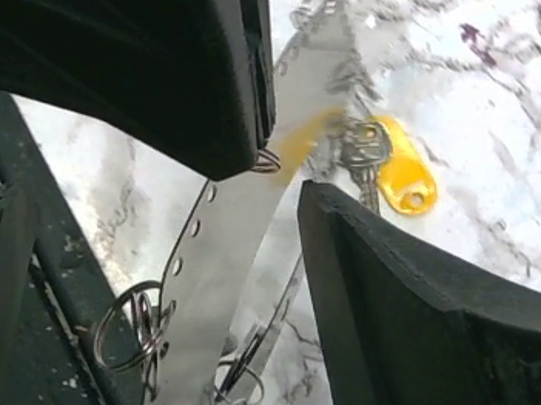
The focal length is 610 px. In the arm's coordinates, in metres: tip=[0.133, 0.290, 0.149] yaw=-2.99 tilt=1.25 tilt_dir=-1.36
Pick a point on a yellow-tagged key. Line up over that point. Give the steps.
Yellow-tagged key: at (406, 184)
Going straight down, the gripper lands at: (162, 199)
Offset right in the picture ≈ 0.080 m
Offset up in the picture ≈ 0.034 m
Picture right, in the arm's axes = (cos(yaw), sin(yaw)) = (cos(-2.99), sin(-2.99)) = (-0.989, -0.151)
Picture up, in the arm's axes = (-sin(yaw), cos(yaw)) = (0.151, -0.989)
Move = offset right × picture right + offset up × picture up = 0.080 × (-0.989, -0.151) + 0.034 × (0.151, -0.989) = (-0.074, -0.046) m
Target = tip + move = (0.133, 0.290) + (-0.074, -0.046) = (0.059, 0.244) m
Length of the move = √((-0.074)² + (-0.046)²) = 0.087 m
Lined up before the move (within 0.02 m)? 0.087 ≥ 0.02, so no
